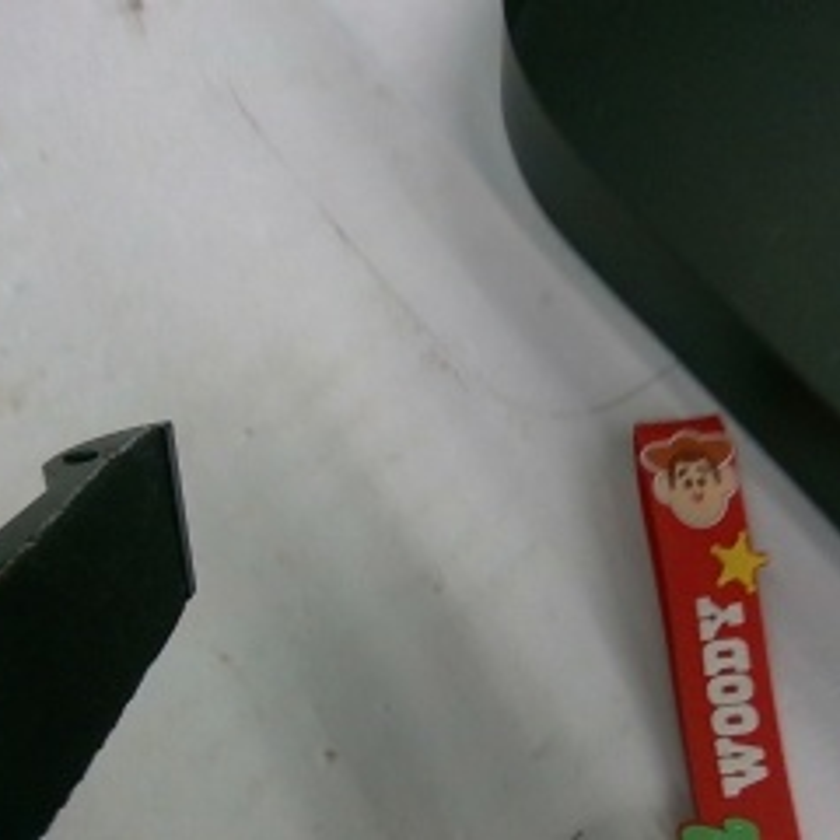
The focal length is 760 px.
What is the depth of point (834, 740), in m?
0.13
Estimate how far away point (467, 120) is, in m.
0.18
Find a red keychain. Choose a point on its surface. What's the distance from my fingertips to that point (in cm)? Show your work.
Where the fingertips would meet: at (524, 463), depth ≈ 11.2 cm
Red keychain: at (708, 561), depth ≈ 13.4 cm
Forward = object depth - fingertip depth = 13.4 - 11.2 = 2.2 cm
Right of the fingertips ≈ 3.4 cm
Down from the fingertips ≈ 1.9 cm
Distance = √(forward² + right² + down²) = √(2.2² + 3.4² + 1.9²) = 4.5 cm
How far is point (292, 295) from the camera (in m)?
0.17
